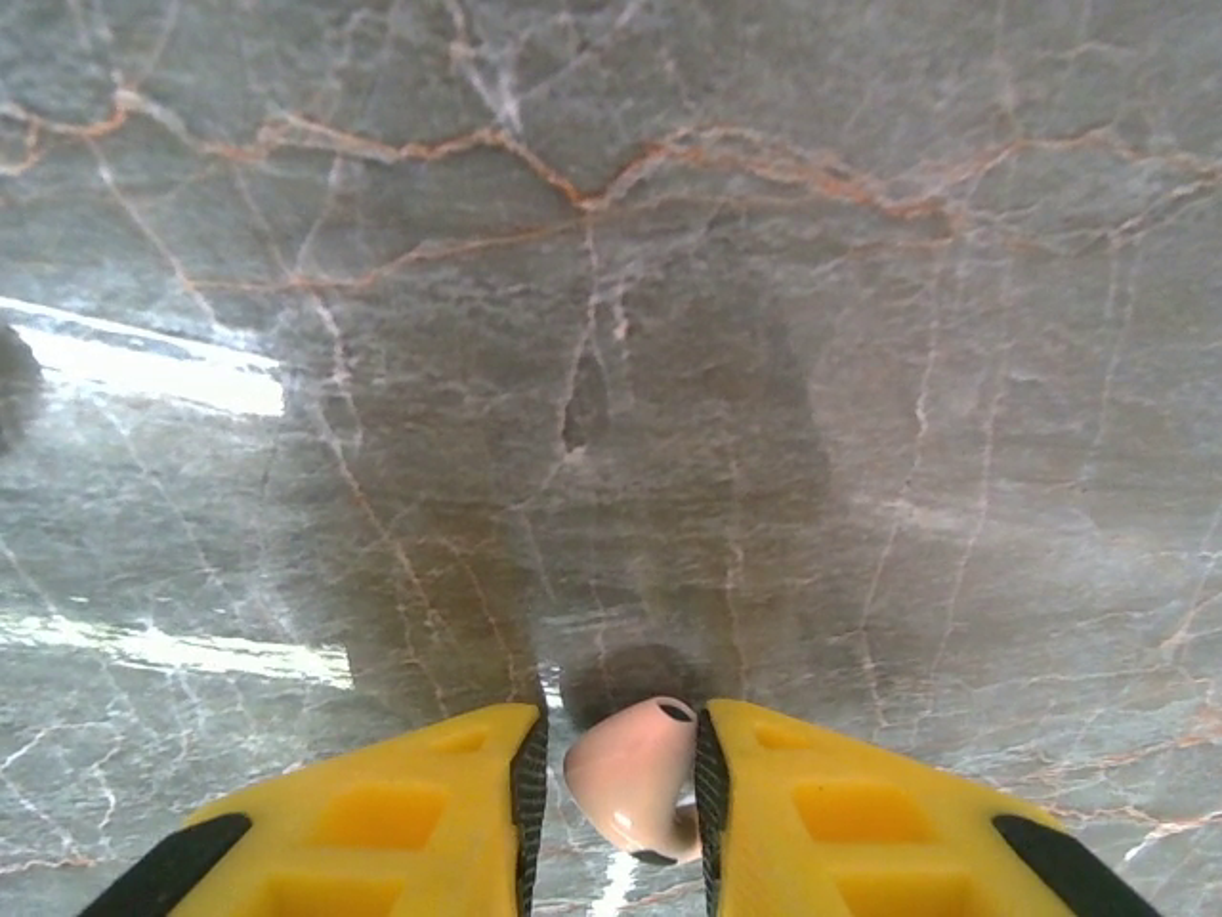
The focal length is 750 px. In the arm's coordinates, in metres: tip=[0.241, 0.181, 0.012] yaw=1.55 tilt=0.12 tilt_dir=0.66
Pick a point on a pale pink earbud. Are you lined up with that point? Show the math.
Pale pink earbud: at (634, 776)
Where the gripper would land: (621, 733)
Offset right in the image ≈ 0.001 m
Offset up in the image ≈ 0.001 m
Image right, in the arm's axes = (cos(yaw), sin(yaw)) = (cos(1.55), sin(1.55)) = (0.021, 1.000)
Image up, in the arm's axes = (-sin(yaw), cos(yaw)) = (-1.000, 0.021)
Move = offset right × image right + offset up × image up = 0.001 × (0.021, 1.000) + 0.001 × (-1.000, 0.021) = (-0.001, 0.001) m
Goal = tip + move = (0.241, 0.181) + (-0.001, 0.001) = (0.240, 0.182) m
Distance to move = √((-0.001)² + 0.001²) = 0.001 m
Lined up (within 0.02 m)? 0.001 < 0.02, so yes
